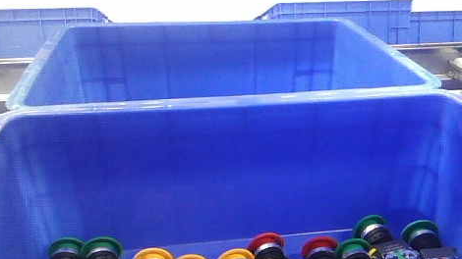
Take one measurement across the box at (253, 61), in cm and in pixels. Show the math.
True span ≈ 41.1 cm
Edge pixels: (27, 68), (405, 57)
Apparent span = √((405 − 27)² + (68 − 57)²) = 378 px
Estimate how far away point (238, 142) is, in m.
0.45
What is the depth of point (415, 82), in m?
0.51
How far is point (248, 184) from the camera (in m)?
0.48
